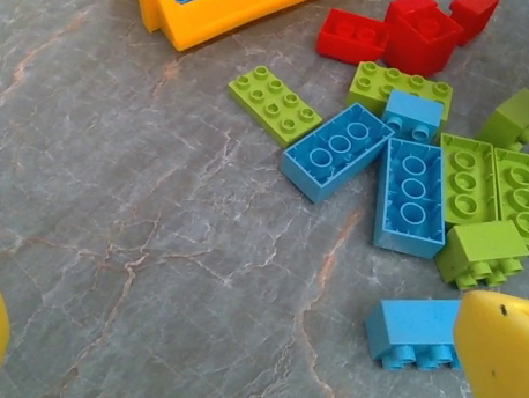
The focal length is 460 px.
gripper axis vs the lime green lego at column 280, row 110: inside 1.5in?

no

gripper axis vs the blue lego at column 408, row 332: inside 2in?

no

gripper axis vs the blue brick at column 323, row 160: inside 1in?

no

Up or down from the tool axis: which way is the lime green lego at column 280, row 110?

down

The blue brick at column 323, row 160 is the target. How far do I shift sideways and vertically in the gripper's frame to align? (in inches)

right: 2.2in / down: 2.2in

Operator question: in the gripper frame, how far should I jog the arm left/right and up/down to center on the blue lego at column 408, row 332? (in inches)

right: 3.1in / down: 3.5in

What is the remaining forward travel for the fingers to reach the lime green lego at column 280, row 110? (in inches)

roughly 8.3in

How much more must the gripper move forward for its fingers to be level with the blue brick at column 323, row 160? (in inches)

roughly 6.8in

